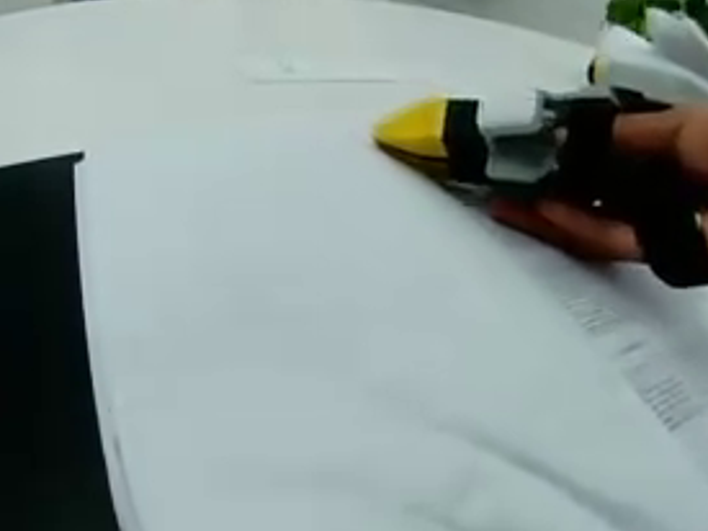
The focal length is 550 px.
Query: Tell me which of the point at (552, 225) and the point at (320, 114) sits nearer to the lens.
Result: point at (552, 225)
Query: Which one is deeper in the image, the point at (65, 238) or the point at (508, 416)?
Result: point at (65, 238)
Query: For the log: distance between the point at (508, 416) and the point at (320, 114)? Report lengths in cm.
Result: 28.0
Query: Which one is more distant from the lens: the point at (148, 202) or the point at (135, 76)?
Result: point at (135, 76)
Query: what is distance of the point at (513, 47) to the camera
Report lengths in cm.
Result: 91.0
